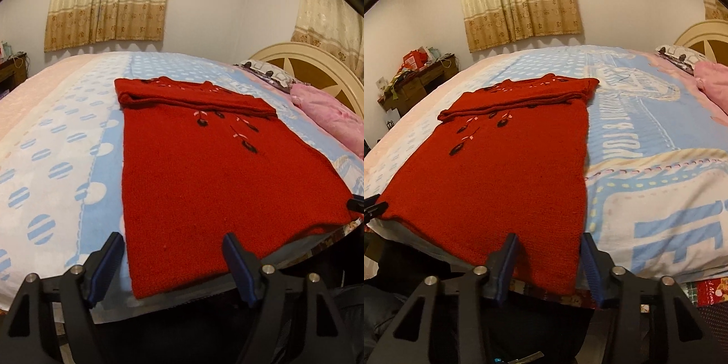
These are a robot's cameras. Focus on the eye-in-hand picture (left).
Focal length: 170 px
Would you say the red knitted sweater near (200, 173) sits under 0.3 metres away from the camera?
a: Yes b: No
a
For this image, determine the depth of point (296, 77).
a: 1.720 metres b: 2.875 metres c: 1.029 metres
c
From the camera, how far is point (43, 260)?
a: 0.038 metres b: 0.086 metres c: 0.057 metres
b
distance point (43, 260) and the red knitted sweater near (200, 173)
a: 0.158 metres b: 0.075 metres c: 0.109 metres
a
Range to point (184, 151)?
a: 0.191 metres b: 0.040 metres c: 0.087 metres
a
